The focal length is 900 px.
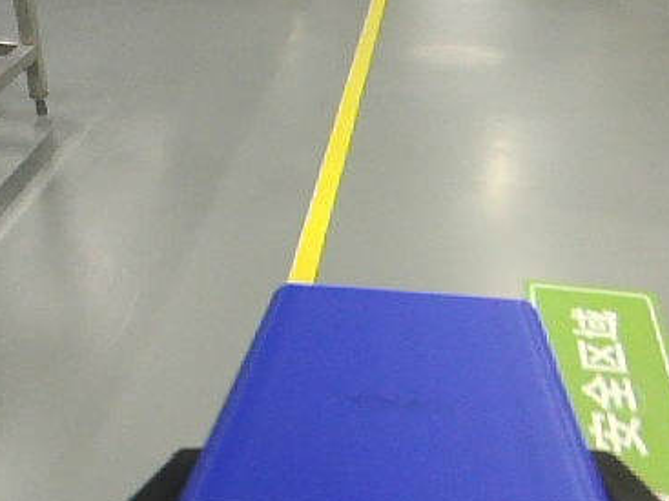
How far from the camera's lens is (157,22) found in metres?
3.246

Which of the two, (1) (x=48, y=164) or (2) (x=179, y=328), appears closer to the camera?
(2) (x=179, y=328)

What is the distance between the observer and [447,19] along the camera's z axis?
3.460m

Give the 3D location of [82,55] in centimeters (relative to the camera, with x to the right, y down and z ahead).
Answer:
(-78.3, -61.0, 294.7)

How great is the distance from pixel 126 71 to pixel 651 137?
1594 millimetres

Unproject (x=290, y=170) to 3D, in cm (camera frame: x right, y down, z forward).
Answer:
(-11.1, -20.6, 235.1)

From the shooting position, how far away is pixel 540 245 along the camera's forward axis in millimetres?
2090

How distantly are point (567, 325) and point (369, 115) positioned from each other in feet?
3.506

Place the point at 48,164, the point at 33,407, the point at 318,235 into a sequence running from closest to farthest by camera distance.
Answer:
the point at 33,407 < the point at 318,235 < the point at 48,164

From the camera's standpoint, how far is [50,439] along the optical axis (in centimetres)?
150.8

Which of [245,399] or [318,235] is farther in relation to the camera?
[318,235]

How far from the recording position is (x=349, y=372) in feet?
0.433

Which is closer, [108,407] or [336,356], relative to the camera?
[336,356]

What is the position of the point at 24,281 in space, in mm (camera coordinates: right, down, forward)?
(-624, 65, 1888)

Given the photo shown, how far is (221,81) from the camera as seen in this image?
2.830 m

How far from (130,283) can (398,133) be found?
3.247 feet

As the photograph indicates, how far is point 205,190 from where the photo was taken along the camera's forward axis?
2240mm

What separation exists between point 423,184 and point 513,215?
0.253 metres

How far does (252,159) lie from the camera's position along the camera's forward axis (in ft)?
7.847

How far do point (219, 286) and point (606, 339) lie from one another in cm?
79.9

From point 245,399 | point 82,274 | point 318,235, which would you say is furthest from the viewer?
point 318,235

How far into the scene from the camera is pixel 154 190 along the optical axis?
2.229m

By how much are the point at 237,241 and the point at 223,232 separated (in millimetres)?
50
